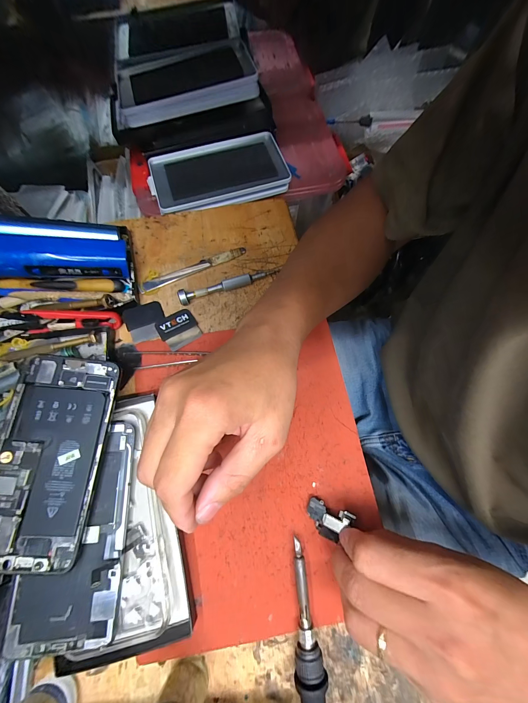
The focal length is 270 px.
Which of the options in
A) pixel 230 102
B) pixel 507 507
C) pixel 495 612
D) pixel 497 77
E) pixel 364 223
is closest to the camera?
pixel 495 612

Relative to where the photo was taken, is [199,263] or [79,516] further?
[199,263]

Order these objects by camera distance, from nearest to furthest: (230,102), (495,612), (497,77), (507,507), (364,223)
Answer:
(495,612) → (497,77) → (364,223) → (507,507) → (230,102)

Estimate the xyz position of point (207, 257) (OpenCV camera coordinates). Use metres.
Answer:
(-0.067, -0.111, 0.314)

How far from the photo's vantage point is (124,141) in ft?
1.19

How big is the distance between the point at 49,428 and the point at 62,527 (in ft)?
0.24

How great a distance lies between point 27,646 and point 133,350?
224 millimetres

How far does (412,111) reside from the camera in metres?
0.45

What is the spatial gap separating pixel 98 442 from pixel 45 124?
54.9cm

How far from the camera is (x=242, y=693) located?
0.633 feet

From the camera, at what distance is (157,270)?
308 millimetres

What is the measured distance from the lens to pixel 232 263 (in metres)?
0.31

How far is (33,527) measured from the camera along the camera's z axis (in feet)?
0.63

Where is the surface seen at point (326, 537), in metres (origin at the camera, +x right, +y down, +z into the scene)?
(0.051, 0.154, 0.220)

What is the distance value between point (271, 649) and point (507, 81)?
43.9cm

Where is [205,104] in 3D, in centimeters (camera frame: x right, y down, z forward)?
(-7.3, -31.0, 33.4)

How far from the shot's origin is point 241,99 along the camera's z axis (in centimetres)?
34.4

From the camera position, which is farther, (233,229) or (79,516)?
(233,229)

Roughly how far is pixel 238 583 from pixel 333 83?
2.136 ft

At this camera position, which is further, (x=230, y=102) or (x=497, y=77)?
(x=230, y=102)

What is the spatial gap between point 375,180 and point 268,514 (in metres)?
0.35

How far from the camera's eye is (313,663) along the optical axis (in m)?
0.18

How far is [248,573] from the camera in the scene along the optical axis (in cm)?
21.2
